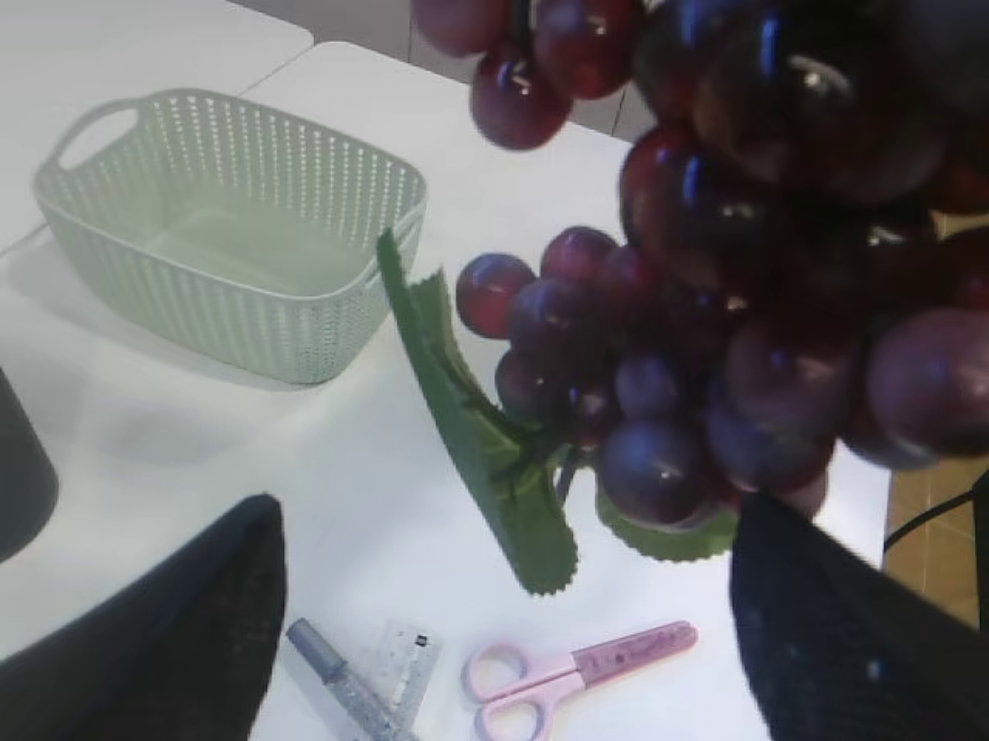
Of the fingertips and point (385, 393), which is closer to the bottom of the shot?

the fingertips

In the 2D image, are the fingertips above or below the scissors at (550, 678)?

above

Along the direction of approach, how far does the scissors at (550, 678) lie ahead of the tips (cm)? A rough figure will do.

19 centimetres

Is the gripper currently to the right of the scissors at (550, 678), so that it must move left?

nope

